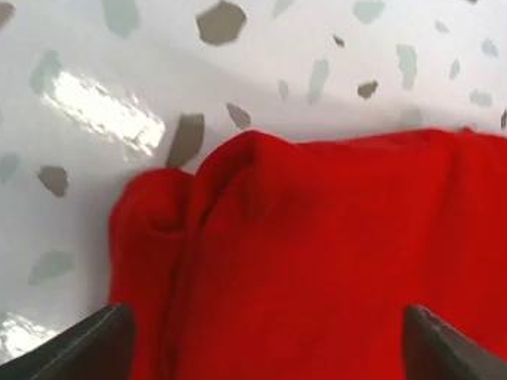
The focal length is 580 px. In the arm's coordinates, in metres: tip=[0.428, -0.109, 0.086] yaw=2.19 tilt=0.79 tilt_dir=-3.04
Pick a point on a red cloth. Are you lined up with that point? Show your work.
Red cloth: at (269, 268)
Where the gripper would land if lowered straight down: (196, 264)
Gap right in the image ~ 0.027 m
Gap up in the image ~ -0.003 m
Image right, in the arm's axes = (cos(yaw), sin(yaw)) = (cos(2.19), sin(2.19)) = (-0.580, 0.814)
Image up, in the arm's axes = (-sin(yaw), cos(yaw)) = (-0.814, -0.580)
Move = gap right * image right + gap up * image up = 0.027 * (-0.580, 0.814) + (-0.003) * (-0.814, -0.580) = (-0.013, 0.024) m
Goal = tip + move = (0.428, -0.109) + (-0.013, 0.024) = (0.415, -0.085) m
Distance to move = sqrt((-0.013)**2 + 0.024**2) = 0.027 m
Lined up (within 0.02 m)? 0.027 >= 0.02, so no
